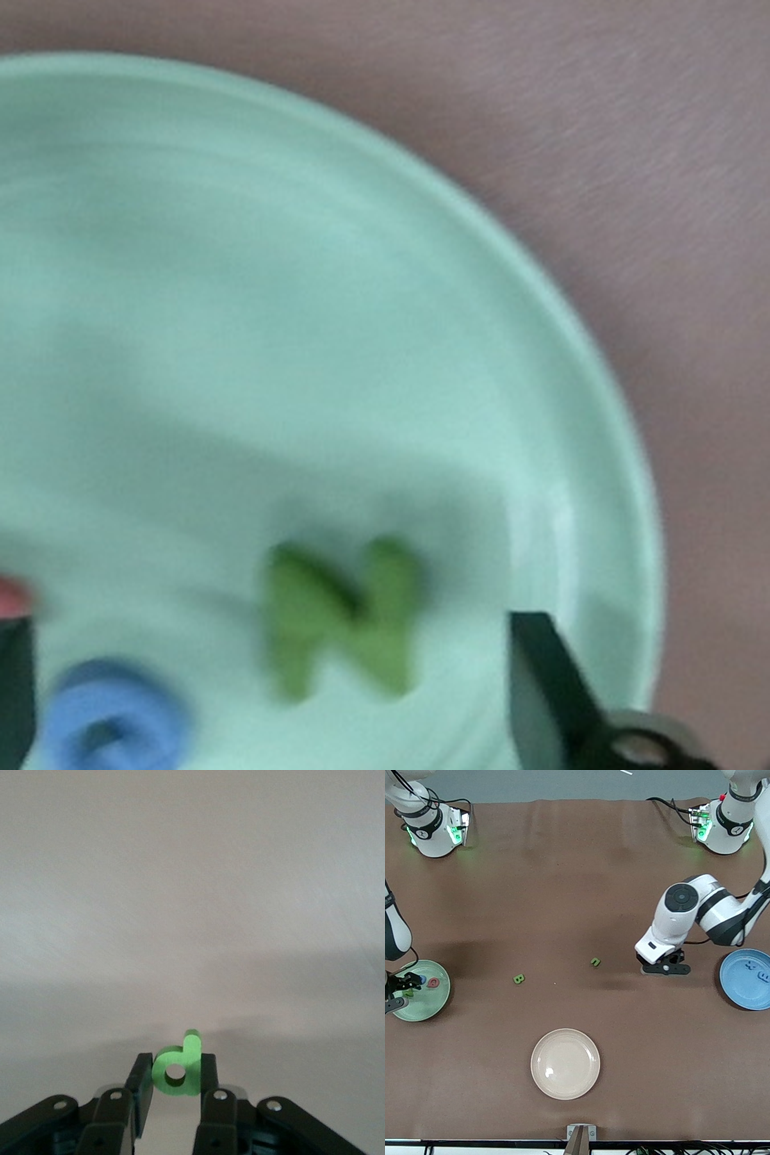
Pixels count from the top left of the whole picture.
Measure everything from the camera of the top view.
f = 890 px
To face the mint green plate at <168, 222> head-on, the hand should translate 1 in to the left and 3 in up.
In this image, the blue letter at <114, 735> sits on the gripper's left.
